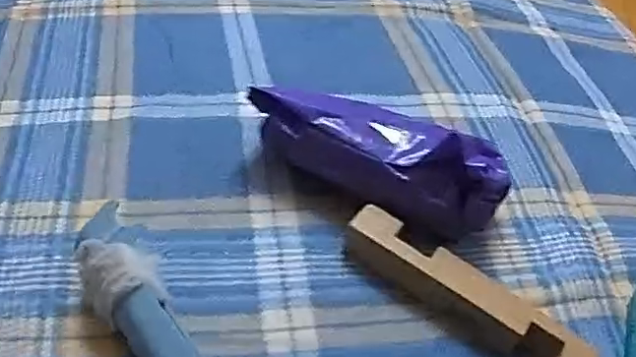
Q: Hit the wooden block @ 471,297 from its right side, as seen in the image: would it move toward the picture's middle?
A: Yes.
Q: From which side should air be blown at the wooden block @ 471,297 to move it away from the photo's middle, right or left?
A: Left.
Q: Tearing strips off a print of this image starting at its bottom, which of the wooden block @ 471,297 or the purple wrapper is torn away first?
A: The wooden block.
